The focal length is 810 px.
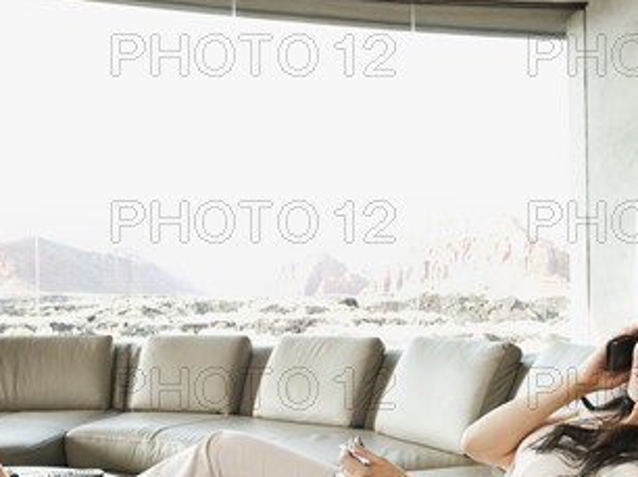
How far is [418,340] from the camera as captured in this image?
3507mm

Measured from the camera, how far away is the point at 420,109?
5.15m

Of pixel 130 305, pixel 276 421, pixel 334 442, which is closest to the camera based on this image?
pixel 334 442

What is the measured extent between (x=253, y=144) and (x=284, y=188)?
1.06 feet

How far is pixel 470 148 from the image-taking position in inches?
204

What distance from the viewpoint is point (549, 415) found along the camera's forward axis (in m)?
1.76

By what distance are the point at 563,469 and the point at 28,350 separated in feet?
11.0

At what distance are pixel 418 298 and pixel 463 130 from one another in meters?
1.10

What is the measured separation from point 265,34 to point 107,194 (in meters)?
1.37

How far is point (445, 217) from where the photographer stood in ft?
16.9

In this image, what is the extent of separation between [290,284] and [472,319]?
1210 mm

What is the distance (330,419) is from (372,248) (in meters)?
1.74

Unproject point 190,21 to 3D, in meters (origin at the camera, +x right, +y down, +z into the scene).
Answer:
(-0.77, -1.29, 5.03)

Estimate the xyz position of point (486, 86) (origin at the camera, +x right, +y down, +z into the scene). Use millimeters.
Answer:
(1070, -959, 5302)

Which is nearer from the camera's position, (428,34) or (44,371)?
(44,371)

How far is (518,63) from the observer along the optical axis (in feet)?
17.7

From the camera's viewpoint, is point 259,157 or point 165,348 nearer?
point 165,348

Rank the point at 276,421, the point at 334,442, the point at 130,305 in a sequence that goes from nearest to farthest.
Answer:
the point at 334,442
the point at 276,421
the point at 130,305

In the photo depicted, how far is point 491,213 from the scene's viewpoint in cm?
522

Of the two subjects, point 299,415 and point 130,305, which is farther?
point 130,305

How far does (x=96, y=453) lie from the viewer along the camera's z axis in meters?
3.34

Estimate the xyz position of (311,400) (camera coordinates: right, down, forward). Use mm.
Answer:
(-33, 741, 3619)

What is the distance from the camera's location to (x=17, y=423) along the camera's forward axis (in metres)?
3.49
